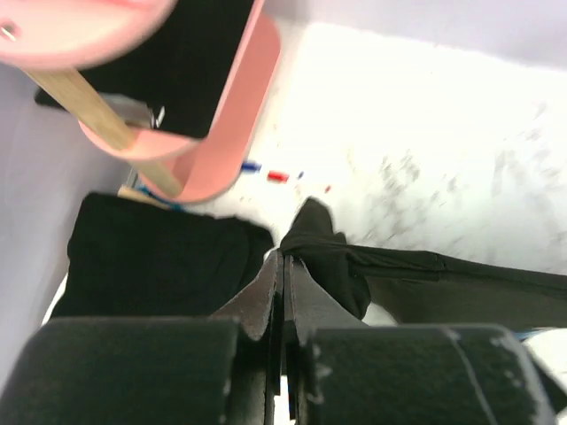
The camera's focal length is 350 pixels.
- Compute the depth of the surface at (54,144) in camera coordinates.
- around 0.455 m
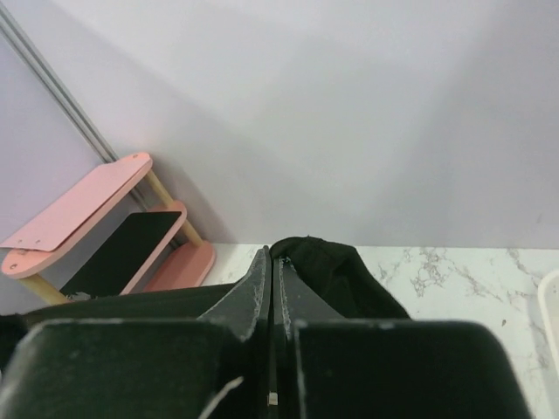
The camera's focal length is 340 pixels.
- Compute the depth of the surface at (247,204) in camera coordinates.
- around 0.900 m
